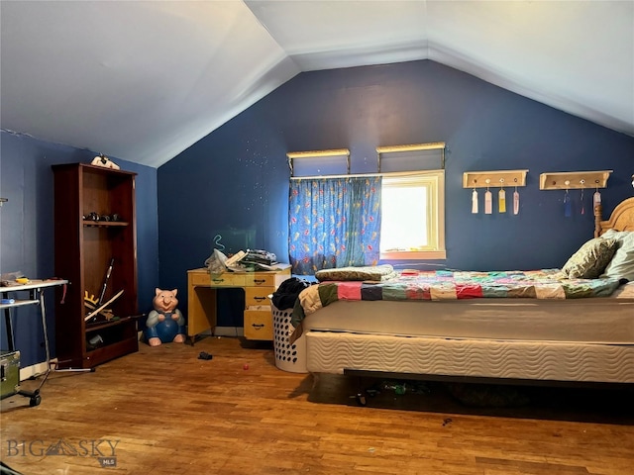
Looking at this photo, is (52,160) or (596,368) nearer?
(596,368)

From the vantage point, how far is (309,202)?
431 centimetres

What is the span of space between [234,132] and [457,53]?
7.83ft

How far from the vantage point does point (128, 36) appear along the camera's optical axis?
278cm

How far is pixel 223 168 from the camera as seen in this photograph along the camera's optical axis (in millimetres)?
4656

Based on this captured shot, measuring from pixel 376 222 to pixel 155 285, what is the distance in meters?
2.63

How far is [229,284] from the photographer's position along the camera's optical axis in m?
4.08

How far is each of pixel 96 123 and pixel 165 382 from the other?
7.30 feet

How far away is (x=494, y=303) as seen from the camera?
2.57 metres

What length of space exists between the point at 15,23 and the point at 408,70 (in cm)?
318

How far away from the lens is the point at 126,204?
4012 mm

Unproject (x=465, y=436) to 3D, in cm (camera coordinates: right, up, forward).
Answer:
(80, -107, 224)

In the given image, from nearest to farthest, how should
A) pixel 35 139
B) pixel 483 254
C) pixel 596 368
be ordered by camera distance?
1. pixel 596 368
2. pixel 35 139
3. pixel 483 254

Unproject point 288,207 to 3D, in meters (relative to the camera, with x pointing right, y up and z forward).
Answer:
(-0.30, 0.32, 4.41)

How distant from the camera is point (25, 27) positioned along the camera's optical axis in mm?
2371

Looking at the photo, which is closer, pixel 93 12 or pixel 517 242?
pixel 93 12

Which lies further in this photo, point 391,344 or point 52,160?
point 52,160

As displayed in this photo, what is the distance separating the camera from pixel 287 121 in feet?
14.6

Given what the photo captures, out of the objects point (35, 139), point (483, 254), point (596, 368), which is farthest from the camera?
point (483, 254)

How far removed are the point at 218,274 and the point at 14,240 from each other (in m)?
1.66

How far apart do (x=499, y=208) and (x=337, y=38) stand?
6.95 feet

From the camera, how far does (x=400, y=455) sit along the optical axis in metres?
2.07

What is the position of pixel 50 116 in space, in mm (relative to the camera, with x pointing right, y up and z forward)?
(-2037, 926, 3189)
